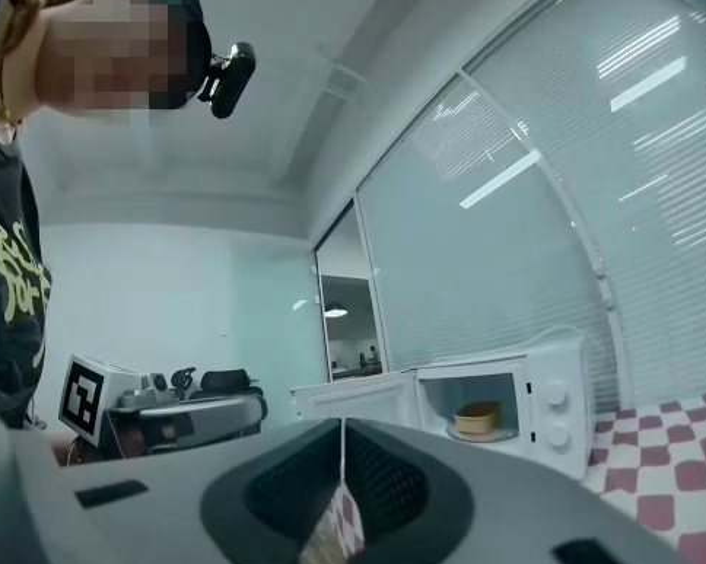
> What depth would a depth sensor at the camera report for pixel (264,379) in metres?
1.72 meters, roughly.
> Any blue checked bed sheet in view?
no
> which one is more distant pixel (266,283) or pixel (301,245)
It would be pixel (301,245).
